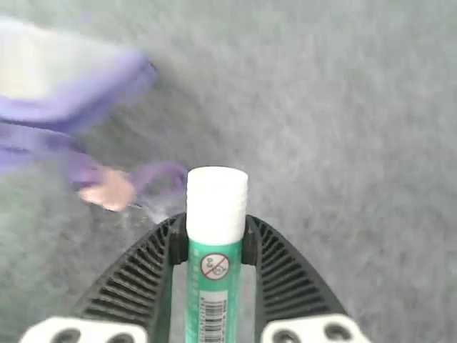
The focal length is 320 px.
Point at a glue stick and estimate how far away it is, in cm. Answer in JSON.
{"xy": [217, 208], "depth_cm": 11.3}
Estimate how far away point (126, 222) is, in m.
0.247
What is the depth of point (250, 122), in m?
0.269
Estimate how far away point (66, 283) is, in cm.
23.5
